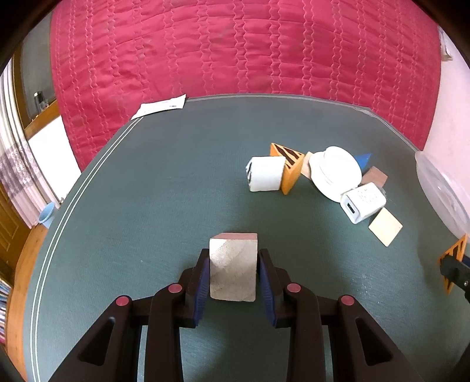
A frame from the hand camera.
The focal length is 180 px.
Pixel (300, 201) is 0.0 cm above the table.
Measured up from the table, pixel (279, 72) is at 7.0 cm.
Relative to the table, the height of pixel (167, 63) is 12.5 cm.
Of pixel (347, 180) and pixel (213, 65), pixel (213, 65) is higher.
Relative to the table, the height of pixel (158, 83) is 6.5 cm.
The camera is 12.9 cm above the table.
